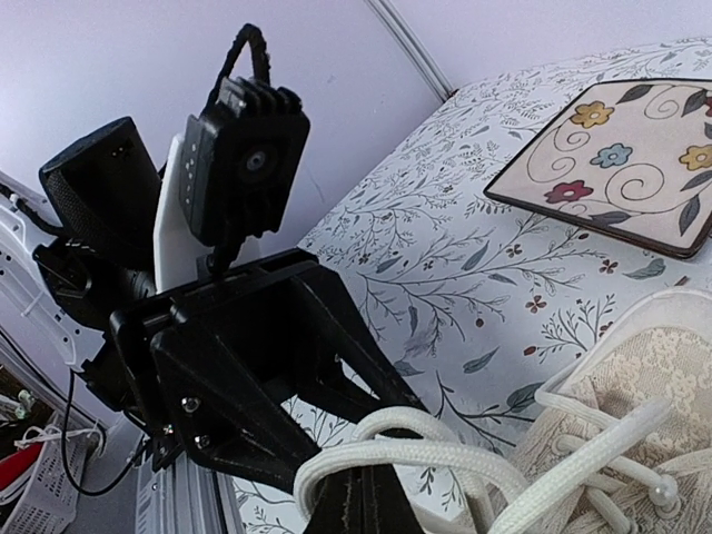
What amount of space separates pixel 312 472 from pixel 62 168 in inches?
6.65

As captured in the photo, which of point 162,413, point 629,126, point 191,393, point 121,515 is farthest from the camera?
point 121,515

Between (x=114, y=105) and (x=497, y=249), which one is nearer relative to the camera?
(x=497, y=249)

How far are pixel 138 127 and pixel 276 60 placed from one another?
27.8cm

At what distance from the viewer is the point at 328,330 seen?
14.6 cm

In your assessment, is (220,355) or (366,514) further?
(220,355)

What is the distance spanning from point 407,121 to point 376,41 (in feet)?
0.609

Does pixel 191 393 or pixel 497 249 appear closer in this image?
pixel 191 393

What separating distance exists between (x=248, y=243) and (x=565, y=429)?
5.96 inches

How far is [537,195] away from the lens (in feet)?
0.920

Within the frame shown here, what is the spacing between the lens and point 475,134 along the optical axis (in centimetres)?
49.3

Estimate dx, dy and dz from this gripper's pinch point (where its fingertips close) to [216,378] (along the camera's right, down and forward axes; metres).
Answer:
(-0.045, -0.017, 0.016)

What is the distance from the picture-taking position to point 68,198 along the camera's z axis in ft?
0.479

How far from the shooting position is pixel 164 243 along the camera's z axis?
0.135 m

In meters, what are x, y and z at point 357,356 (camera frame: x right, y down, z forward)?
(0.000, 0.034, 0.137)

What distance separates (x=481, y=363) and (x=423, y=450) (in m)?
0.167

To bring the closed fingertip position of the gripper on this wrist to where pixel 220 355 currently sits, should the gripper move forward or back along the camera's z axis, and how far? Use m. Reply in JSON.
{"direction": "forward", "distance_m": 0.023}

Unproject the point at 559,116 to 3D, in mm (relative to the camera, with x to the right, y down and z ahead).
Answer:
(210, -155, 337)

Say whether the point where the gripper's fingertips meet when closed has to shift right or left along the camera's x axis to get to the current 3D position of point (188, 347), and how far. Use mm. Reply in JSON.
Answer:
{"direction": "left", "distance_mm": 57}

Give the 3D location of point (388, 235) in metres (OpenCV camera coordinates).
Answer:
(0.036, -0.035, 0.440)

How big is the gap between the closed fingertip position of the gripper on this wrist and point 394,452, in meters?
0.023

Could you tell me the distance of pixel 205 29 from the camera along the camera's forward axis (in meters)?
0.555

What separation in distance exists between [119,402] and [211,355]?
1.291ft

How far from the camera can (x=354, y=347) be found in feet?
0.455

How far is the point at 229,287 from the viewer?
147 mm

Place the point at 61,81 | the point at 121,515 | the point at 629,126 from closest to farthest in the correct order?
the point at 629,126
the point at 121,515
the point at 61,81

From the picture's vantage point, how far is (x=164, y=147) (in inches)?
22.61
